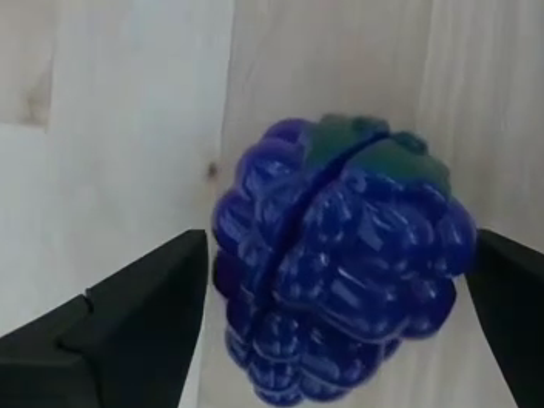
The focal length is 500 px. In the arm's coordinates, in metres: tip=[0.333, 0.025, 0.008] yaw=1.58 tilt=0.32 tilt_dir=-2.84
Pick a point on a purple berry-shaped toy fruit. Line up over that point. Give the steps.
Purple berry-shaped toy fruit: at (336, 257)
Where the gripper would land: (341, 255)
Error right in the picture ≈ -0.001 m
Error up in the picture ≈ 0.004 m
Picture right, in the arm's axes = (cos(yaw), sin(yaw)) = (cos(1.58), sin(1.58)) = (-0.009, 1.000)
Picture up, in the arm's axes = (-sin(yaw), cos(yaw)) = (-1.000, -0.009)
Move = error right × picture right + error up × picture up = -0.001 × (-0.009, 1.000) + 0.004 × (-1.000, -0.009) = (-0.004, -0.001) m
New position = tip + move = (0.333, 0.025) + (-0.004, -0.001) = (0.329, 0.024) m
Length of the move = √((-0.004)² + (-0.001)²) = 0.004 m
Lined up before moving (within 0.02 m)? 0.004 < 0.02, so yes
